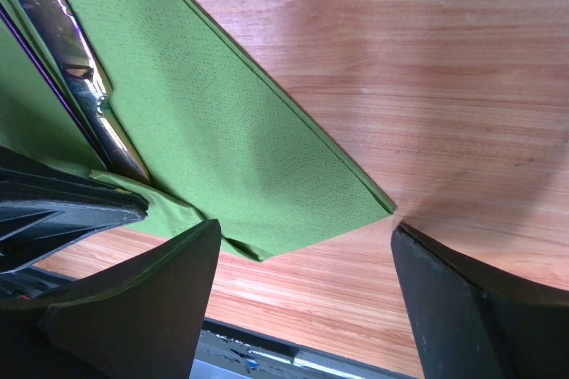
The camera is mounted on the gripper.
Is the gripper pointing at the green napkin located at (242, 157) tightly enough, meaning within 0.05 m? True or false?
true
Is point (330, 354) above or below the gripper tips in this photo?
below
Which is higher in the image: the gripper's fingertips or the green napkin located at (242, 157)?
the green napkin located at (242, 157)
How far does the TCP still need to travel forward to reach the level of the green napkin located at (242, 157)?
0.022 m
